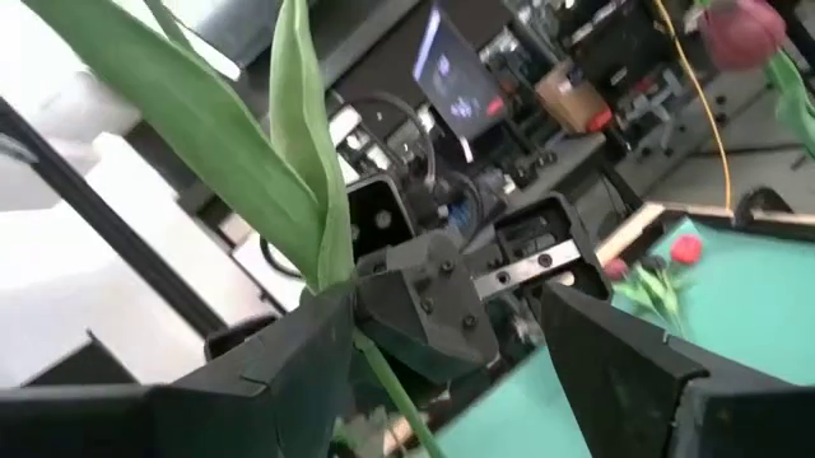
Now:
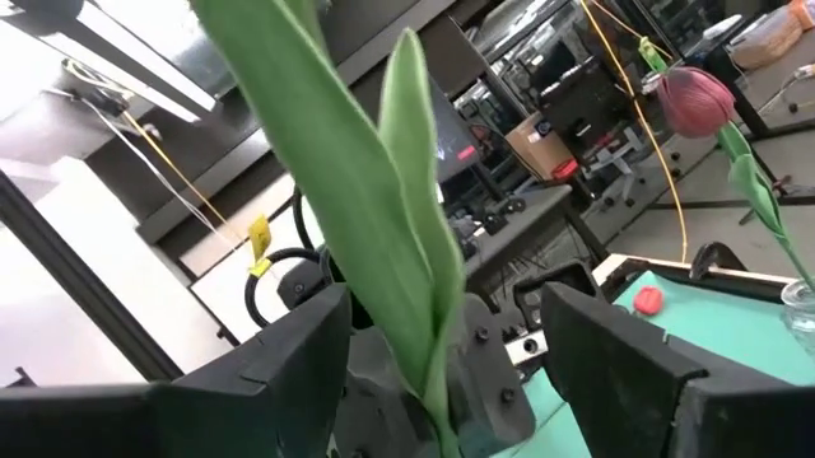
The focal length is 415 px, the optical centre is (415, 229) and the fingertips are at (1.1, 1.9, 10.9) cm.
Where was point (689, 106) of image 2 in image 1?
[734, 36]
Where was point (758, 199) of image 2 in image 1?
[808, 132]
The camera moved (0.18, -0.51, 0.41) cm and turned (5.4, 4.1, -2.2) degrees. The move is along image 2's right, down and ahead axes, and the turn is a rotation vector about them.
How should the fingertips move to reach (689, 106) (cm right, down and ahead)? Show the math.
Same point in image 1: (734, 36)
Lens distortion: small
Without the rotation = (734, 36) rotated by (-5.4, -4.1, 2.2) degrees = (685, 100)
Disparity in y = 100 - 106 = -6 px, too small to triangulate
Depth ≈ 24.4 cm
Right of the camera ≈ 16.3 cm
Down from the camera ≈ -7.4 cm
From the fingertips = (right, down, depth) - fingertips = (16.3, -7.4, 24.4) - (1.1, 1.9, 10.9) = (15.2, -9.3, 13.5) cm
If I closed now, would that point be between the fingertips? no
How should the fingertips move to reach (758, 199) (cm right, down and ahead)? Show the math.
Same point in image 1: (808, 132)
Lens distortion: small
Without the rotation = (808, 132) rotated by (-5.4, -4.1, 2.2) degrees = (752, 190)
Disparity in y = 190 - 199 = -9 px, too small to triangulate
Depth ≈ 26.7 cm
Right of the camera ≈ 22.3 cm
Down from the camera ≈ -2.0 cm
From the fingertips = (right, down, depth) - fingertips = (22.3, -2.0, 26.7) - (1.1, 1.9, 10.9) = (21.2, -3.9, 15.8) cm
If I closed now, would that point be between the fingertips? no
